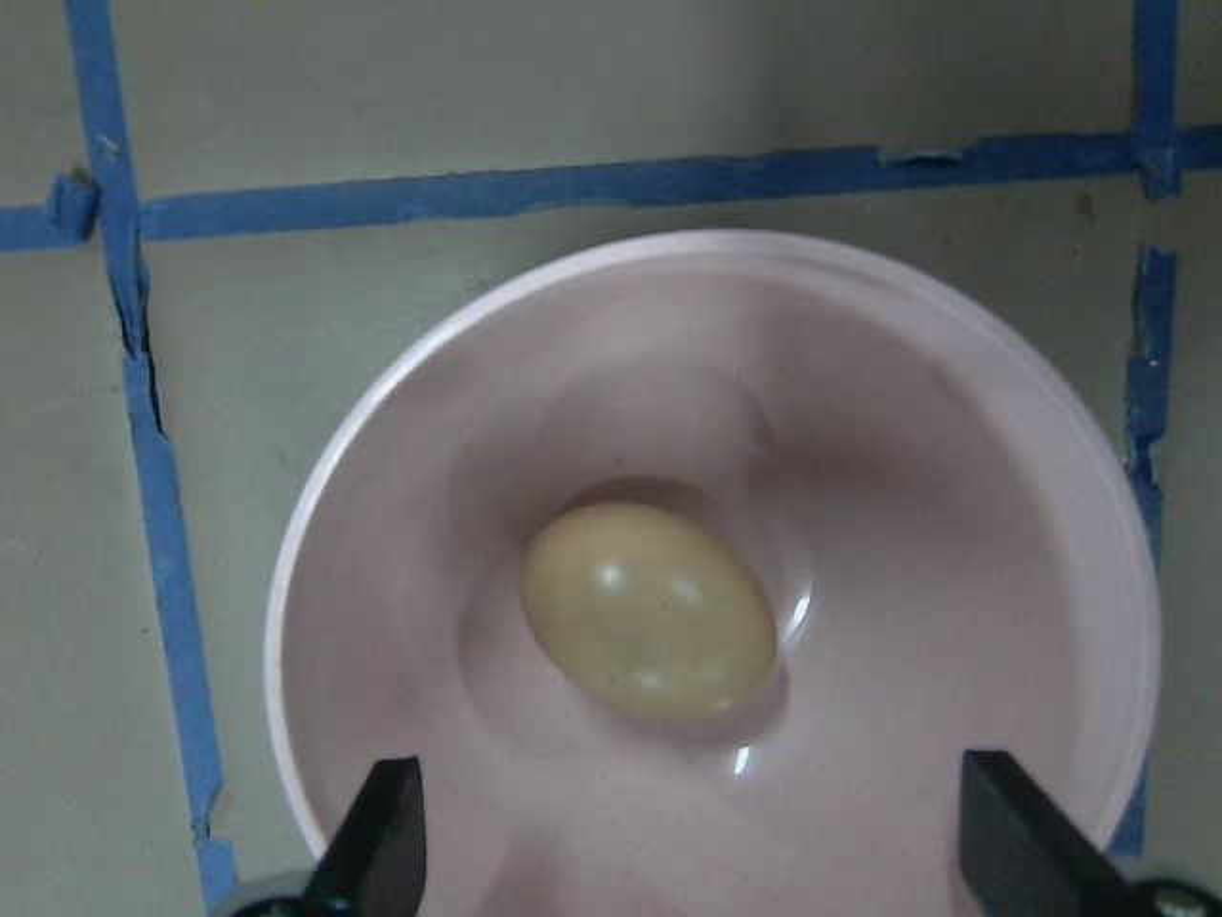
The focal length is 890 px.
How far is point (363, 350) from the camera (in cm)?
20.8
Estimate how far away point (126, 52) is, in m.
0.196
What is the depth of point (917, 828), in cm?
17.9
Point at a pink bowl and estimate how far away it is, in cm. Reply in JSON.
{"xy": [955, 480], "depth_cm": 17.7}
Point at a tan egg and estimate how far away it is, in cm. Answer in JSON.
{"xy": [650, 608], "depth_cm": 18.0}
